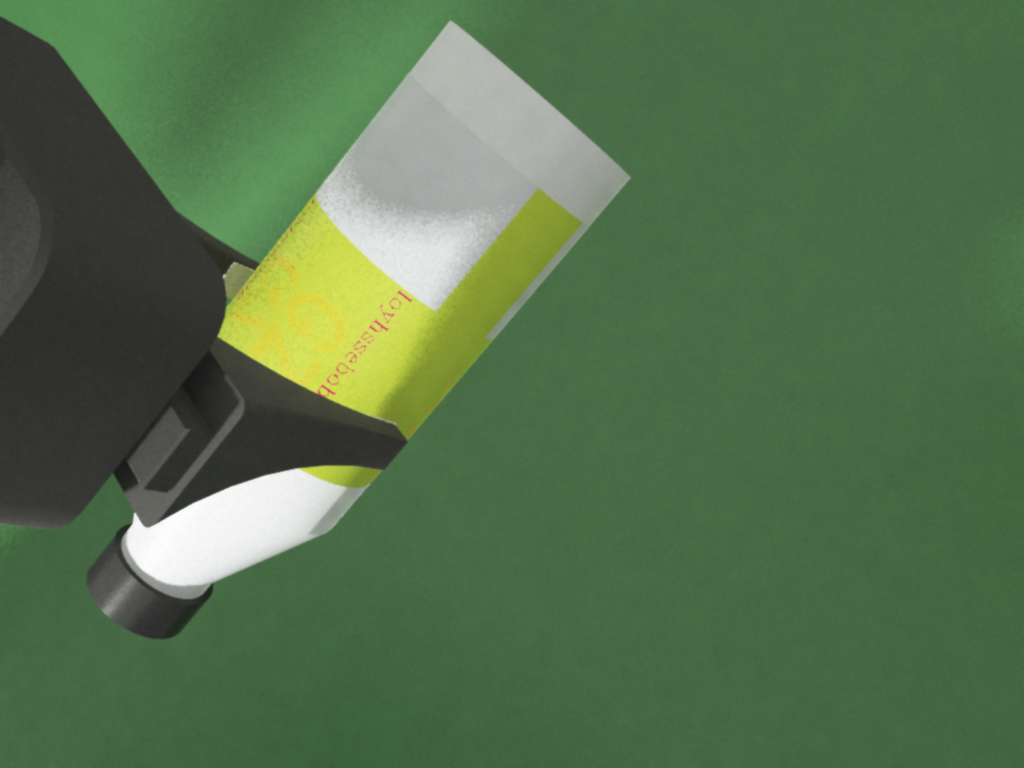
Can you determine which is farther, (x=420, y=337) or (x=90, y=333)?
(x=420, y=337)

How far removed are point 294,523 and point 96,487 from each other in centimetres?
8.3

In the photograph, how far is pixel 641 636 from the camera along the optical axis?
129.7 cm

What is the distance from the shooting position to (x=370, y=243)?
23.0cm

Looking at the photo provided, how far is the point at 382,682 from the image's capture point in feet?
4.315

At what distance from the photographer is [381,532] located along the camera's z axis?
53.62 inches

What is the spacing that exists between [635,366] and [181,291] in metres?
1.240

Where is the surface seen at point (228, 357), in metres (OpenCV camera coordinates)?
(-0.051, -0.005, 0.186)

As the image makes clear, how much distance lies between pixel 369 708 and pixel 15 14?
119.1 centimetres

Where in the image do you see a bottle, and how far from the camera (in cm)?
(379, 304), 23.2 cm

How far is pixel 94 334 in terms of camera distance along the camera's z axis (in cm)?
15.2

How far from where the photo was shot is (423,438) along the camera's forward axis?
1387 millimetres

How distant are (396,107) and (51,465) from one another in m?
0.113

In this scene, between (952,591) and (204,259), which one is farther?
(952,591)

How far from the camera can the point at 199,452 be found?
0.173 meters

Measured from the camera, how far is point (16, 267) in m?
0.142

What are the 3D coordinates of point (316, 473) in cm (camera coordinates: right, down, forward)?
(-4.6, 2.1, 24.6)
